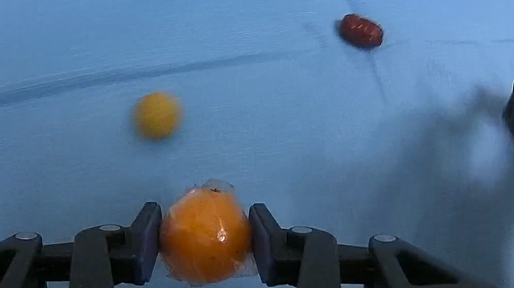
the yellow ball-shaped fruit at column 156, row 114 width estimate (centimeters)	2.8
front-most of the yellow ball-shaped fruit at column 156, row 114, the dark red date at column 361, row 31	yellow ball-shaped fruit
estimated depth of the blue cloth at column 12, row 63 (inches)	9.5
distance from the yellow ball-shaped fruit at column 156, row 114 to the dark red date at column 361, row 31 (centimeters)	15.4
